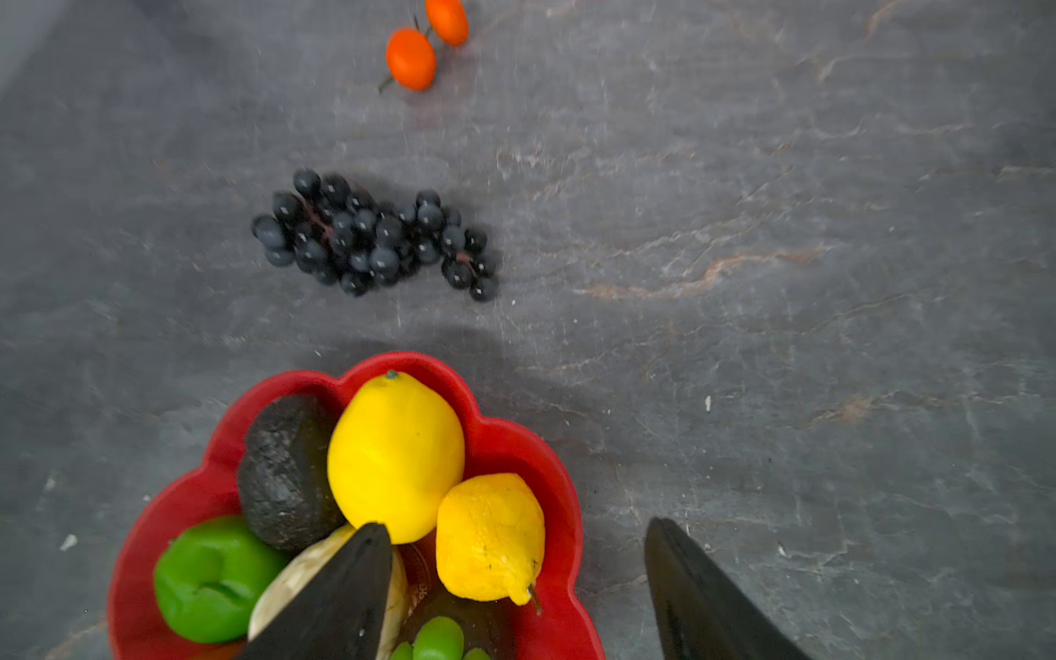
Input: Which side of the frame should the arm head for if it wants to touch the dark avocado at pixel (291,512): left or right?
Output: left
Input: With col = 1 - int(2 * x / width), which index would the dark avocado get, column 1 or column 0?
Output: column 1
